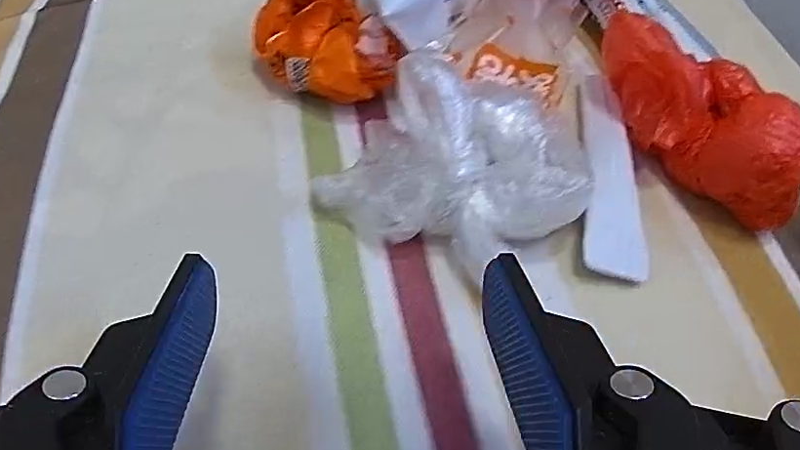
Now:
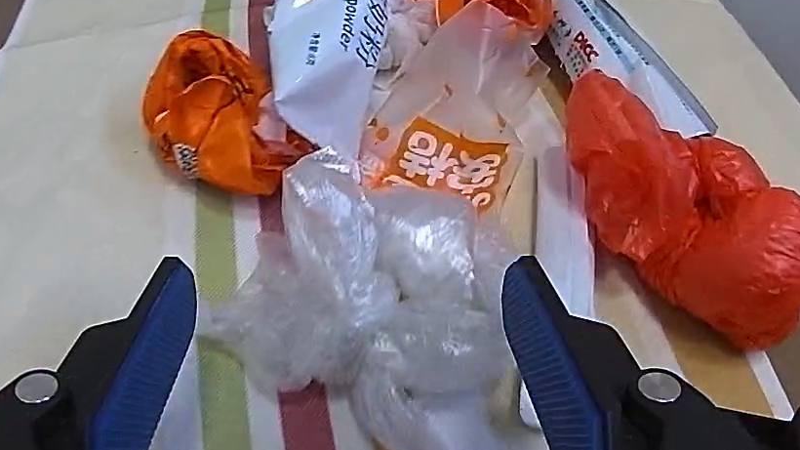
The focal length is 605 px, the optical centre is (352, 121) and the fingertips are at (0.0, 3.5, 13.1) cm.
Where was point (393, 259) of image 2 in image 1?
[484, 128]
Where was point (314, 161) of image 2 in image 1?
[424, 52]
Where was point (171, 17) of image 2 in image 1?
out of view
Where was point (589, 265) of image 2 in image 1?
[628, 161]
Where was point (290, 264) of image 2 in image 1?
[400, 137]
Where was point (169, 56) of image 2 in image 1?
out of view
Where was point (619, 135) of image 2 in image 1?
[647, 47]
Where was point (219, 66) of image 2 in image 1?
out of view
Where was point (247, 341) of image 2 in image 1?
[361, 204]
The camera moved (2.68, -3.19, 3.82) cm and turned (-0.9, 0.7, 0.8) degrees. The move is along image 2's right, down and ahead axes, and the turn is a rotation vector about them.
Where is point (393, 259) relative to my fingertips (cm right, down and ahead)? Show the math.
In image 1: (484, 128)
Lens distortion: small
Corrected for the turn = (484, 128) rotated by (0.9, -0.7, -0.8) degrees = (476, 117)
Disparity in y = 117 - 259 = -142 px
Pixels from centre = 117 - 121 = -4 px
Depth = (focal length * move down - pixels from centre * move ahead) / disparity = (605 * (-3.19) - (-4) * 3.82) / (-142) = (-1929.95 - (-15.28)) / (-142) = -1914.67 / (-142) = 13.5 cm
Right of the camera = (x - centre x) * depth / focal length = (393 - 352) * 13.5 / 605 = 0.9 cm
Down from the camera = (y - centre y) * depth / focal length = (259 - 121) * 13.5 / 605 = 3.1 cm
Offset = (right, down, depth) - fingertips = (0.9, 3.1, 13.5) - (0.0, 3.5, 13.1) = (0.9, -0.4, 0.4) cm
Between the fingers? maybe
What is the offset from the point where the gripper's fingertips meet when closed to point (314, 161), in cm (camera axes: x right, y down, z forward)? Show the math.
In image 1: (424, 52)
Lens distortion: small
Corrected for the turn = (424, 52) rotated by (0.9, -0.7, -0.8) degrees = (416, 42)
Disparity in y = 42 - 161 = -119 px
Pixels from centre = 42 - 121 = -79 px
Depth = (focal length * move down - pixels from centre * move ahead) / disparity = (605 * (-3.19) - (-79) * 3.82) / (-119) = (-1929.95 - (-301.78)) / (-119) = -1628.17 / (-119) = 13.7 cm
Right of the camera = (x - centre x) * depth / focal length = (314 - 352) * 13.7 / 605 = -0.9 cm
Down from the camera = (y - centre y) * depth / focal length = (161 - 121) * 13.7 / 605 = 0.9 cm
Offset = (right, down, depth) - fingertips = (-0.9, 0.9, 13.7) - (0.0, 3.5, 13.1) = (-0.9, -2.6, 0.6) cm
Between the fingers? no
